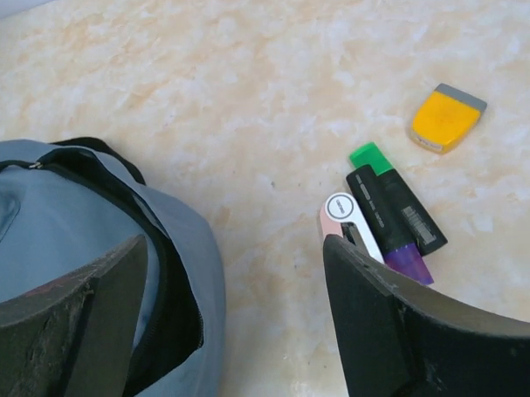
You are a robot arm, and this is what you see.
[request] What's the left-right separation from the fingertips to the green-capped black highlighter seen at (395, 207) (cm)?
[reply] Right by 12.5 cm.
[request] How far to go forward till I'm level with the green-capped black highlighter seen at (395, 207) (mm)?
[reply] 105 mm.
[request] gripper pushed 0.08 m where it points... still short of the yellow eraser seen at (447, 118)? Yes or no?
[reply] Yes.
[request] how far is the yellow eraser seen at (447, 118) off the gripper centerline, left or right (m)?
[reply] Right by 0.175 m.
